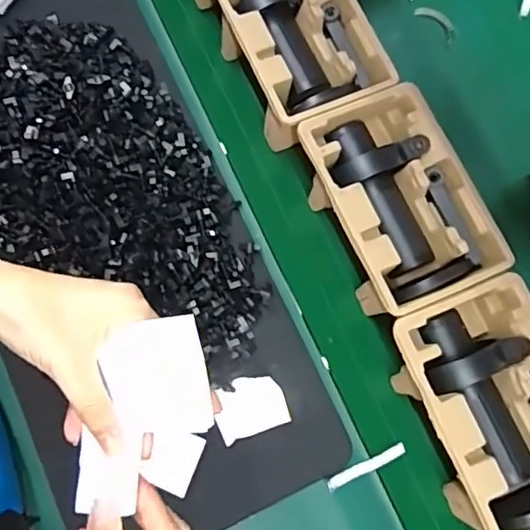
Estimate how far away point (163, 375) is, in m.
0.312
